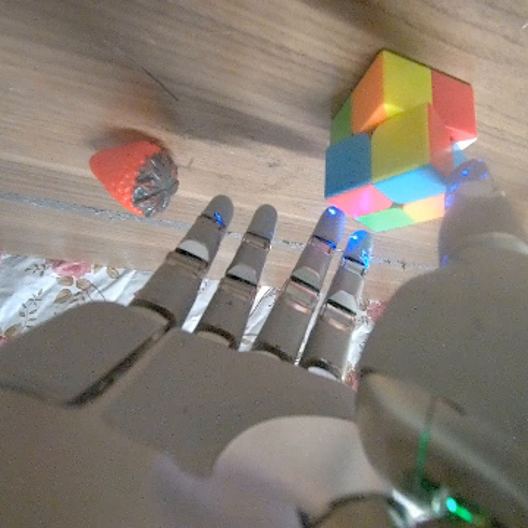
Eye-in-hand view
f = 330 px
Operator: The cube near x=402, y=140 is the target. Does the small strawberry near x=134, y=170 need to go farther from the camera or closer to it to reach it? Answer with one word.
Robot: closer
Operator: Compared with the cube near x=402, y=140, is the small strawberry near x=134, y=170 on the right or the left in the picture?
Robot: left
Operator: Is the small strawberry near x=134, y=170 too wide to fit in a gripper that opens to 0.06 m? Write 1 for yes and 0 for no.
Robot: 0
